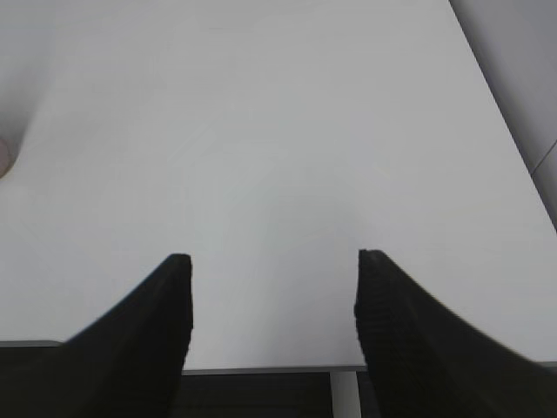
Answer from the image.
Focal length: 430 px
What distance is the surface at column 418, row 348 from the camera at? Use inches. 3.0
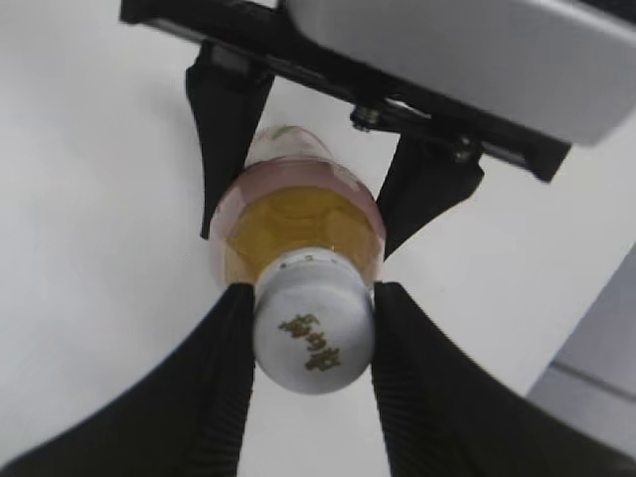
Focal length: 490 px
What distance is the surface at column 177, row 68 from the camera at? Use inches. 12.8
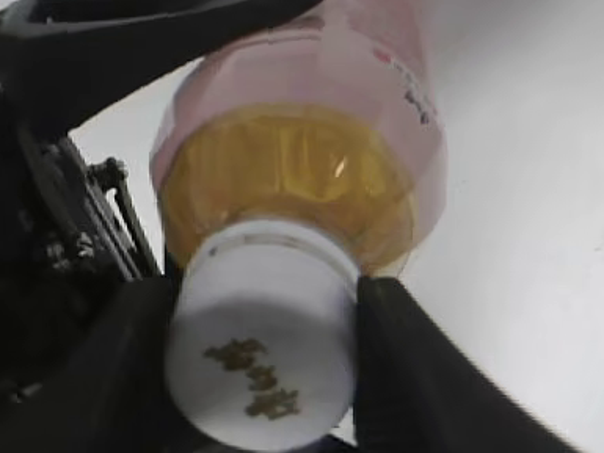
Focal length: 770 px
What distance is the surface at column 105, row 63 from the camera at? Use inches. 7.0
